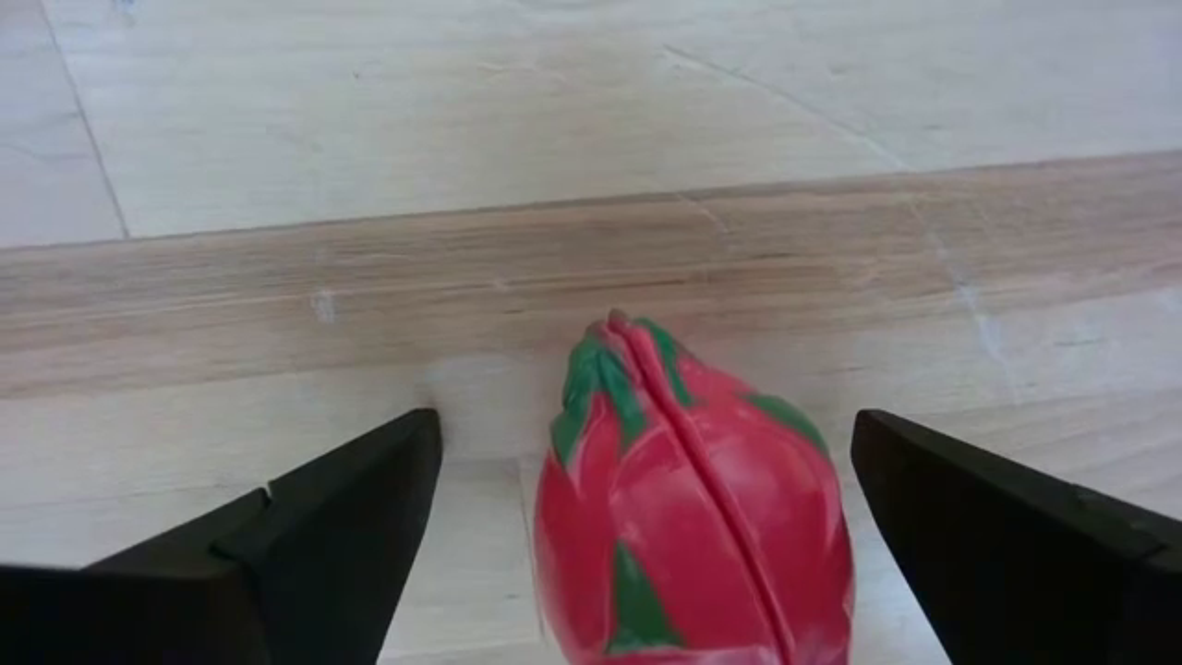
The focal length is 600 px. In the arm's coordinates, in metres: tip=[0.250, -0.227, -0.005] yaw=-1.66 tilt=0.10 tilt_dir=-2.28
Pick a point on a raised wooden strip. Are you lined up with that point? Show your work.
Raised wooden strip: at (554, 278)
Going straight down, the gripper lands at: (651, 443)
Offset right in the picture: about -0.016 m
Offset up in the picture: about 0.031 m
Picture right, in the arm's axes = (cos(yaw), sin(yaw)) = (cos(-1.66), sin(-1.66)) = (-0.089, -0.996)
Picture up, in the arm's axes = (-sin(yaw), cos(yaw)) = (0.996, -0.089)
Move = offset right * picture right + offset up * picture up = -0.016 * (-0.089, -0.996) + 0.031 * (0.996, -0.089) = (0.032, 0.013) m
Target = tip + move = (0.250, -0.227) + (0.032, 0.013) = (0.282, -0.214) m
Distance to move = sqrt(0.032^2 + 0.013^2) = 0.035 m
Lined up (within 0.02 m)? 0.035 >= 0.02, so no
